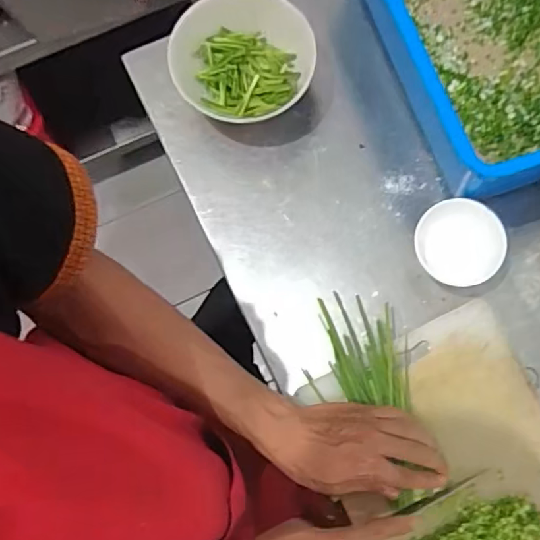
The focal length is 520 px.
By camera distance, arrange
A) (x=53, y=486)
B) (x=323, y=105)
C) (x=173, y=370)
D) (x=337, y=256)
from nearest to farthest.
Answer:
(x=53, y=486) → (x=173, y=370) → (x=337, y=256) → (x=323, y=105)

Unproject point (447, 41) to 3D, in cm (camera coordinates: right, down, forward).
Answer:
(21.1, -26.5, 61.6)

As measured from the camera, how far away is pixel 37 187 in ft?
1.182

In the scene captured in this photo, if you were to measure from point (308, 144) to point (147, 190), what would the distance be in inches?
40.87

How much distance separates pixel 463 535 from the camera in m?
0.450

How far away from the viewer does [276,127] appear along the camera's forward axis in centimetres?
62.9

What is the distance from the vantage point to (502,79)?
0.598 metres

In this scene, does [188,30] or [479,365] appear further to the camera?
[188,30]

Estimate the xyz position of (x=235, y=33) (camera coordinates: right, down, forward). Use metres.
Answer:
(-0.032, -0.260, 0.627)

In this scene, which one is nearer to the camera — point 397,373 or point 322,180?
point 397,373

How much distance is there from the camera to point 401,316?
0.543m

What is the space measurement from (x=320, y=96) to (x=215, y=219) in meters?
0.188

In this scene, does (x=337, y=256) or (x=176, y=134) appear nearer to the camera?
(x=337, y=256)

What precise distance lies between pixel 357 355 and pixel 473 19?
0.427 meters

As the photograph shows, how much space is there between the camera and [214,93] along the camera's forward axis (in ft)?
2.054

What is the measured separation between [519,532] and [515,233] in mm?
316

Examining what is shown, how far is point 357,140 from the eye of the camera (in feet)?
1.999

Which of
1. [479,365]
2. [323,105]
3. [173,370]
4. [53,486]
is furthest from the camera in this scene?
[323,105]

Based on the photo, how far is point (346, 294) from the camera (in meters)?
0.555

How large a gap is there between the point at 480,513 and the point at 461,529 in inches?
0.97

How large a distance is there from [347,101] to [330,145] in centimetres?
5.9

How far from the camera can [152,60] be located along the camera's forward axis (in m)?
0.675

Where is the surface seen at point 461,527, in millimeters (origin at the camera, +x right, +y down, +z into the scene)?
(183, 247, 455)
